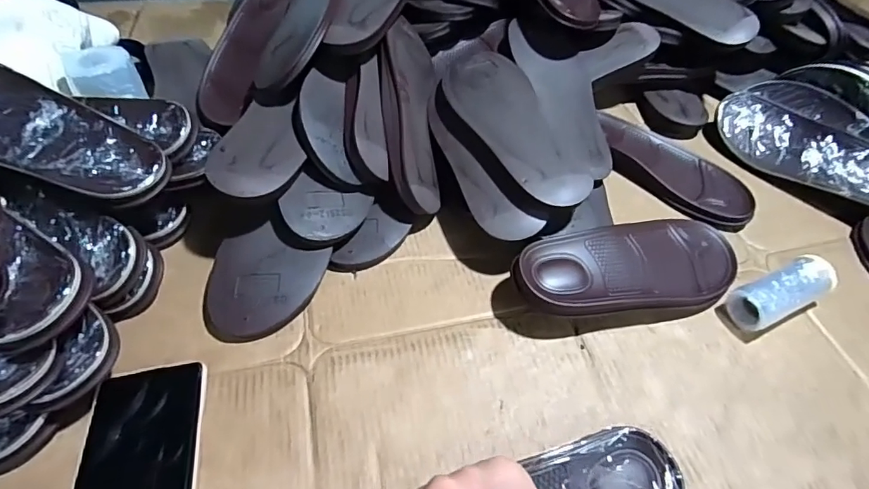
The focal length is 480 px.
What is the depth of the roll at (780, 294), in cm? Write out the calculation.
Opposite edges: (729, 320), (833, 268)
Actual size ≈ 11.3 cm
Apparent size = √((833 − 729)² + (320 − 268)²) = 116 px
Depth = focal length × actual size / apparent size = 480 × 11.3 / 116 = 46.8 cm
